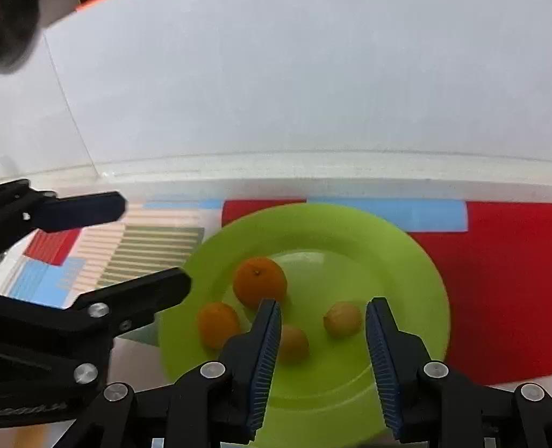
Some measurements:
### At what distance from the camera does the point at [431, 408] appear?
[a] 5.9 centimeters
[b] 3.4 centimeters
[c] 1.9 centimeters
[a]

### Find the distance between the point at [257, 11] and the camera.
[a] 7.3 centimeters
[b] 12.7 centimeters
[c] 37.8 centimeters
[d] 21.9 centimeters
[d]

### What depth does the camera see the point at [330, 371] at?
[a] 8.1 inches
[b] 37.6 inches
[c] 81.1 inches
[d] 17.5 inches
[a]

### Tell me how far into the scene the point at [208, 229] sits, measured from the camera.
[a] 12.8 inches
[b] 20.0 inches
[a]

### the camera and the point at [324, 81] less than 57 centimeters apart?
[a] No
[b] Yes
[b]

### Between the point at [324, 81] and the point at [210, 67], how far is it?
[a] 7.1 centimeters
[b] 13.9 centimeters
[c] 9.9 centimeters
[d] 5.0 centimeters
[c]

